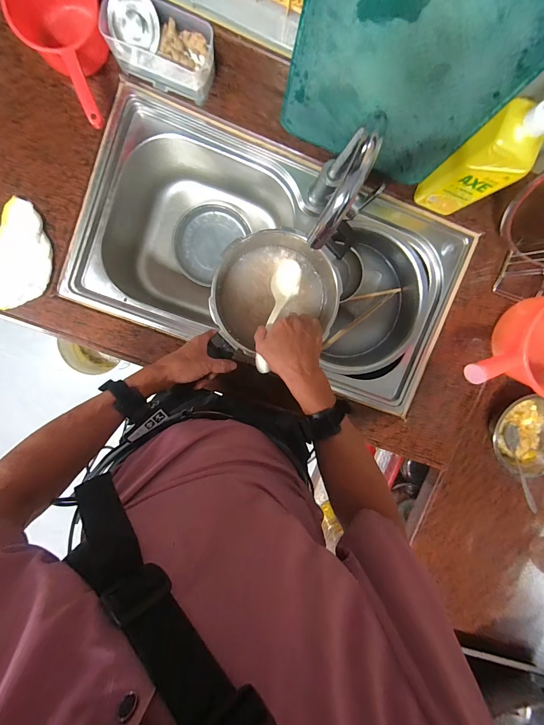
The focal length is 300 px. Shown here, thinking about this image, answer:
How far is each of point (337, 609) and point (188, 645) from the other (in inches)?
4.55

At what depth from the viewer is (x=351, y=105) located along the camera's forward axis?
0.464m

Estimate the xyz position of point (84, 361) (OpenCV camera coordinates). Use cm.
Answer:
(-75.6, -1.4, 121.2)

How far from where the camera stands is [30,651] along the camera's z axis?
180 mm

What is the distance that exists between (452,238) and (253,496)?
640 mm

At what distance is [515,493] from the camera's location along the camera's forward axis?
2.372 ft

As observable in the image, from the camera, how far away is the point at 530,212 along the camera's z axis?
2.064ft

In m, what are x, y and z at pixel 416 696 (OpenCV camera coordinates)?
(0.092, 0.213, 0.212)

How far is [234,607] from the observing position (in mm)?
214

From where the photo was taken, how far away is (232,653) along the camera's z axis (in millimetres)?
190

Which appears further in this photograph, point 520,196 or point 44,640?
point 520,196

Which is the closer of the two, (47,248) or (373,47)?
(373,47)

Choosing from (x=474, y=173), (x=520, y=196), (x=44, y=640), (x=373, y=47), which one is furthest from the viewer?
(x=520, y=196)

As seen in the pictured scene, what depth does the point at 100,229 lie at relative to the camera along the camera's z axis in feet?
1.911

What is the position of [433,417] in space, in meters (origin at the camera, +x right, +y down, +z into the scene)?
(0.353, 0.115, 0.683)

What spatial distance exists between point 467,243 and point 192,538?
71.9 cm

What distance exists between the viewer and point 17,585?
0.226 m

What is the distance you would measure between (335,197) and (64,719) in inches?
16.75

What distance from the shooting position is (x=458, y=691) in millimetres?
227

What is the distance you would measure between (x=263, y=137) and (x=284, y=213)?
173 millimetres

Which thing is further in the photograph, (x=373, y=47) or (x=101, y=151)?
(x=101, y=151)

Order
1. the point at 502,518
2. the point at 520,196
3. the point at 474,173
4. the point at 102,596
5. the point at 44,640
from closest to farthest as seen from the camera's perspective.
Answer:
the point at 44,640 → the point at 102,596 → the point at 474,173 → the point at 520,196 → the point at 502,518

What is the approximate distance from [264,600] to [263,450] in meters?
0.210
